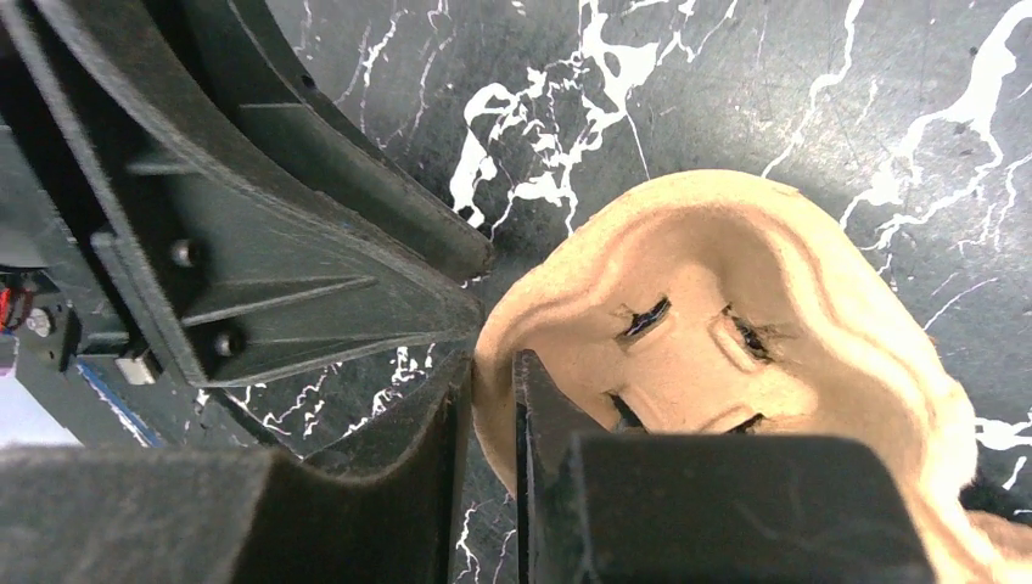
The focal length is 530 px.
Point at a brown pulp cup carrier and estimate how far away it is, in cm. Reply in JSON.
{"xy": [707, 309], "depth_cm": 16.4}
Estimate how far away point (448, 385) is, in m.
0.11
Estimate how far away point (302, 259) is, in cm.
13.9
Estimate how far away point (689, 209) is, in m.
0.13
